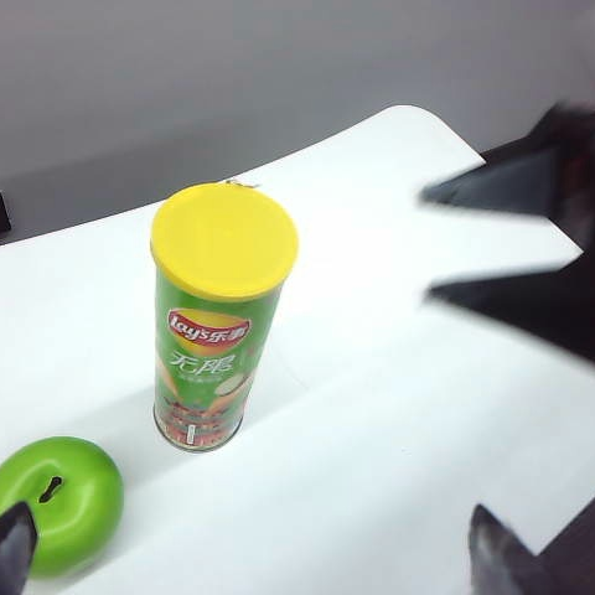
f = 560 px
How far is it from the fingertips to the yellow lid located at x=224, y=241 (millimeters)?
188 millimeters
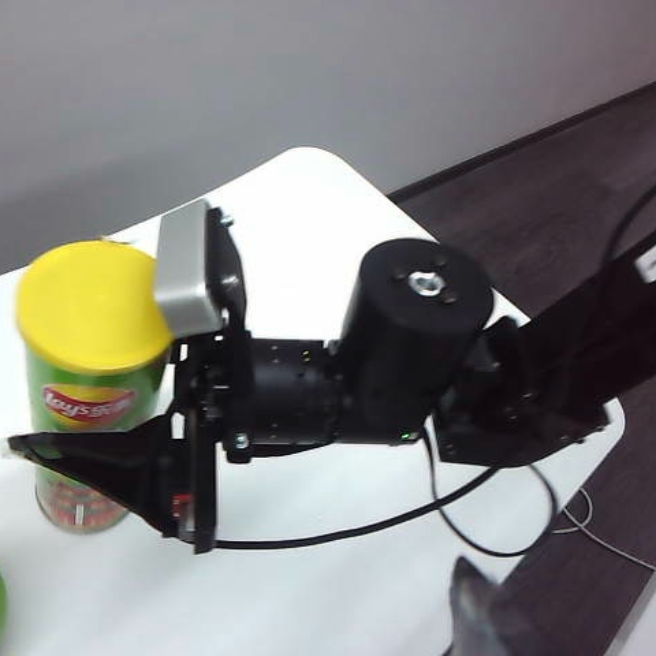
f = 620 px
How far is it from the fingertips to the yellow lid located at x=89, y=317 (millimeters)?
189 millimeters
